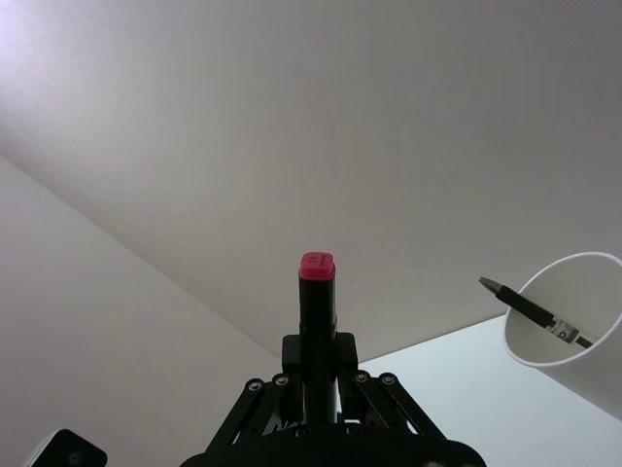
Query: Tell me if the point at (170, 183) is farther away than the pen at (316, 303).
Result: Yes.
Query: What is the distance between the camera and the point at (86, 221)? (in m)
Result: 0.789 metres from the camera.
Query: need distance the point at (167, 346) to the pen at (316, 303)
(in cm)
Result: Approximately 70.2 centimetres.
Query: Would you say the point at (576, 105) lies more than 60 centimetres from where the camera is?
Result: No.
